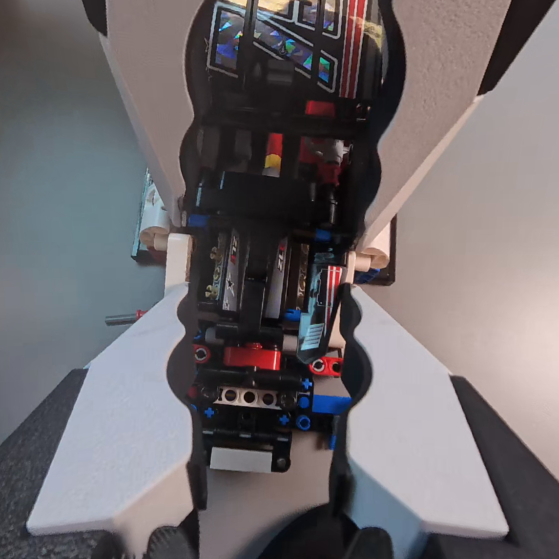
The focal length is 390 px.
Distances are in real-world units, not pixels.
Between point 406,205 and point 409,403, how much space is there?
0.150m

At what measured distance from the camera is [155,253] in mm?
187

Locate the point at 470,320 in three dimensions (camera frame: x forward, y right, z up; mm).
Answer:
(196, 95, -22)

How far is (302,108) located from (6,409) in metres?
0.183

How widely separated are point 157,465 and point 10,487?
2.4cm

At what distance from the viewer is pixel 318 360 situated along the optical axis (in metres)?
0.158

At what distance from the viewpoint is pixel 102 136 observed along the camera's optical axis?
21.6 cm

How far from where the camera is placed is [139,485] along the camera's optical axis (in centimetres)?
6.3

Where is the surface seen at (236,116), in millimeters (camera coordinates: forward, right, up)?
(149, -16, 57)

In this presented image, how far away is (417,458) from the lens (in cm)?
6.9

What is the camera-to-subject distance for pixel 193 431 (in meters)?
0.074

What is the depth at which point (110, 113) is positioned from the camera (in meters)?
0.221

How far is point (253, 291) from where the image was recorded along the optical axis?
14.9cm

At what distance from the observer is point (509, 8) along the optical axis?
0.089m

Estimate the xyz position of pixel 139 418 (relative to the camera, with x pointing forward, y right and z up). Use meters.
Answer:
(0.076, -0.028, -0.029)
